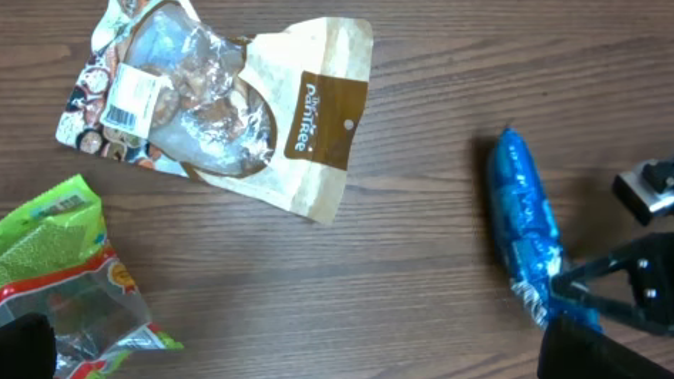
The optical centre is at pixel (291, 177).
Operator: Write the position of the white barcode label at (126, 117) relative to the camera as x, y, z, in metres, using the axes x forward, y right, z down.
Robot: (0.344, -0.123, -0.045)
